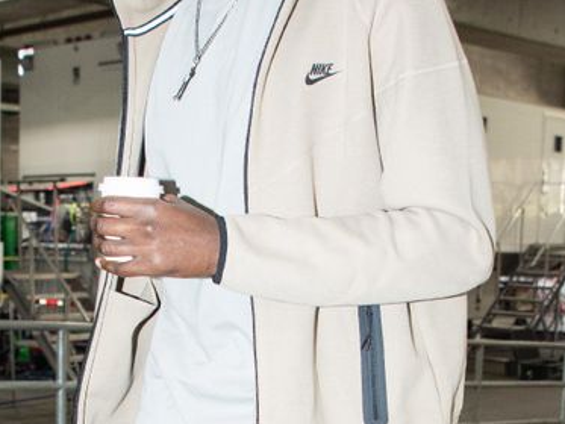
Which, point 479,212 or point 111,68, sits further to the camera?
point 111,68

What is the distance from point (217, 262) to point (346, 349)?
23 centimetres

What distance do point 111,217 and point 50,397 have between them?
9.42 m

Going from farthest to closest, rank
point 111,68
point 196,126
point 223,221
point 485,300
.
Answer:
1. point 485,300
2. point 111,68
3. point 196,126
4. point 223,221

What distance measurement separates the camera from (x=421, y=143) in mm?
1177

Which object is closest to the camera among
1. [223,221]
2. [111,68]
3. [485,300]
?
[223,221]

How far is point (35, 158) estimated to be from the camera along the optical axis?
11103 millimetres

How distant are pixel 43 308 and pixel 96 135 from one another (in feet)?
6.74

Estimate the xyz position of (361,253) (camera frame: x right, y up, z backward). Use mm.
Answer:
(94, -50, -1121)

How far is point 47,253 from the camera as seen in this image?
33.7 feet

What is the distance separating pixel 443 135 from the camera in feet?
3.90

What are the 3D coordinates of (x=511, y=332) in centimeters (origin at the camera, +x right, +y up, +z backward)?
(349, -183, -1440)

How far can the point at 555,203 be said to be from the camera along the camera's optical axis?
15.1m

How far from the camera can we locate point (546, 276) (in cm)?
1368

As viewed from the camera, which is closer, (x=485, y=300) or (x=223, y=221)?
(x=223, y=221)

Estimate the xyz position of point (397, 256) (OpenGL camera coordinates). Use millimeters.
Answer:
(138, -53, -1125)

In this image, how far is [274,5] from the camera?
4.48ft

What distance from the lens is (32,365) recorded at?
11.5 m

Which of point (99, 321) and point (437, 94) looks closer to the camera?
point (437, 94)

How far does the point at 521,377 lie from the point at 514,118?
3735 millimetres

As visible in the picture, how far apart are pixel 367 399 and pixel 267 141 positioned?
1.20ft

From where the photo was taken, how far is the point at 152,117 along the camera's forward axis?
1.54 meters

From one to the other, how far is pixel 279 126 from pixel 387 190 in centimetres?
17
